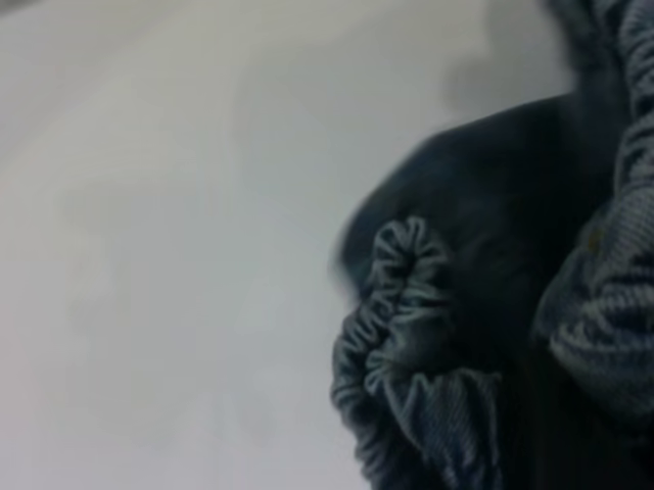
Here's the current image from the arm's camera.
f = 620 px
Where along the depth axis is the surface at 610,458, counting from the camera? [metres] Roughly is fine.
0.09 m

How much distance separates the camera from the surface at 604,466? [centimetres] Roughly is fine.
9 cm

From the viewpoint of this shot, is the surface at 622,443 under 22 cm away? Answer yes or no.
Yes

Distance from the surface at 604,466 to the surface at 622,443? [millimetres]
13 mm

